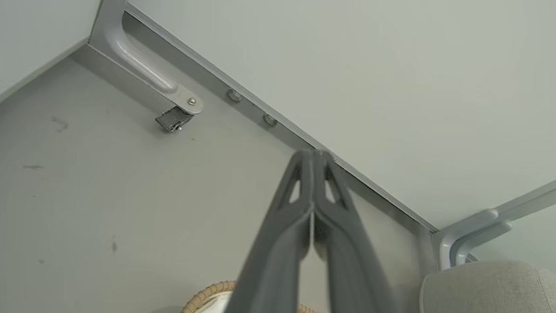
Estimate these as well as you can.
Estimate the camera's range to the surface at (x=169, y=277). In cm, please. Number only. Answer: 51.0
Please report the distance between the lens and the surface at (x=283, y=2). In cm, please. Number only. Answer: 56.3
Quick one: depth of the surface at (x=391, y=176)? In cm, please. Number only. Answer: 79.2
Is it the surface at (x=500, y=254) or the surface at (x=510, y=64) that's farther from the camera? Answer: surface at (x=500, y=254)
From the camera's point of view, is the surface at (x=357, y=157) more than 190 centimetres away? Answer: No.
